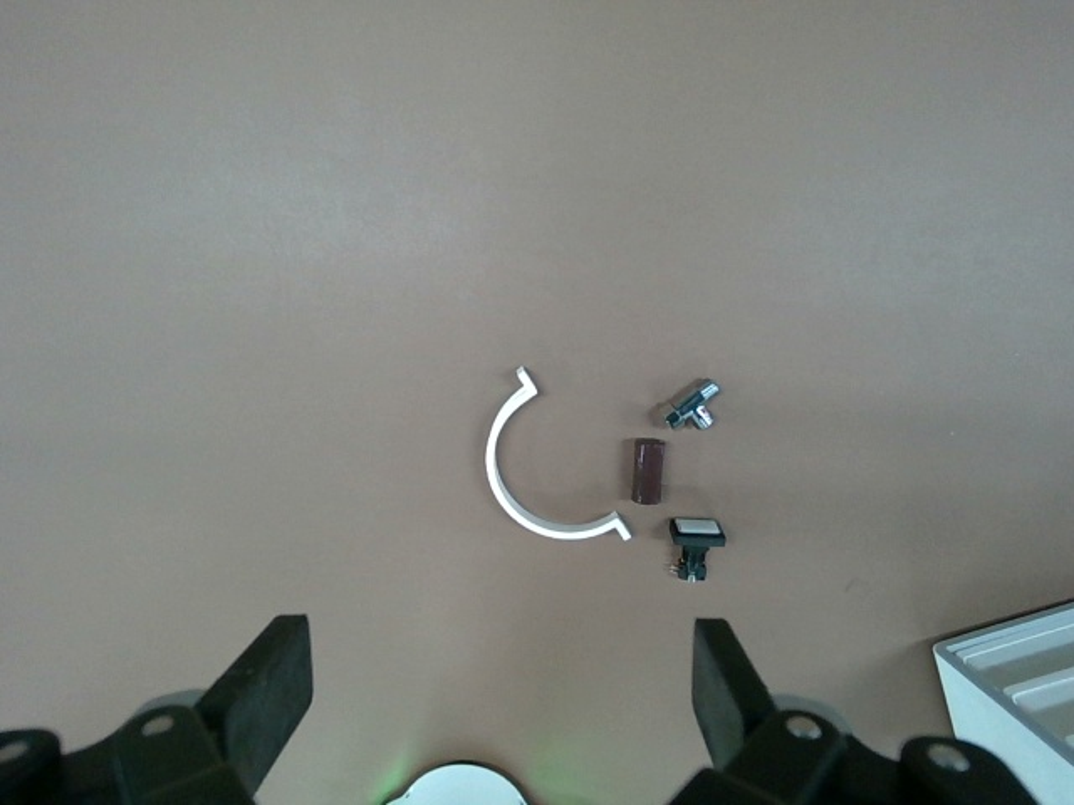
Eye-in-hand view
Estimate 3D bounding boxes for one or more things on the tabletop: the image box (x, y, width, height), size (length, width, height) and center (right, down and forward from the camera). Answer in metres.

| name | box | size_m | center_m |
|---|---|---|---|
| dark brown cylinder | [631, 438, 34, 67] | [0.061, 0.028, 0.025] | [0.107, 0.064, 0.640] |
| white curved plastic piece | [485, 367, 146, 173] | [0.193, 0.092, 0.020] | [0.002, 0.072, 0.644] |

